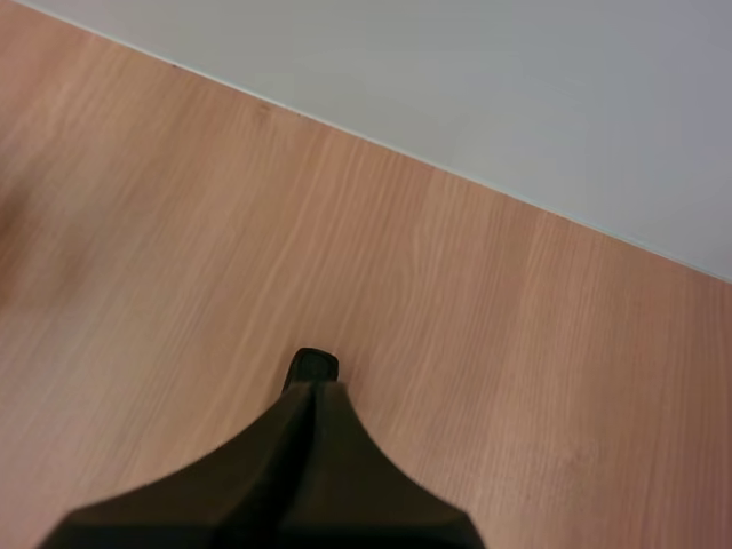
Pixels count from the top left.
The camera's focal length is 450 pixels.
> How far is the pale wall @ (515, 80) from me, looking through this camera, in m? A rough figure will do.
0.23 metres
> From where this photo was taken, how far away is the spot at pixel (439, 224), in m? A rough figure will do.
0.31 metres
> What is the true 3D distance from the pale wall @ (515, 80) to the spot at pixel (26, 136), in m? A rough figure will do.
0.30 metres
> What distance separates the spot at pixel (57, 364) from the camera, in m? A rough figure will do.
0.25 metres
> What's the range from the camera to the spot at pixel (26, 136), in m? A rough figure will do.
0.28 metres
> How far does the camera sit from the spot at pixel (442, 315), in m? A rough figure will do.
0.29 metres
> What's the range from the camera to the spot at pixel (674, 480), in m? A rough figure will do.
0.28 metres
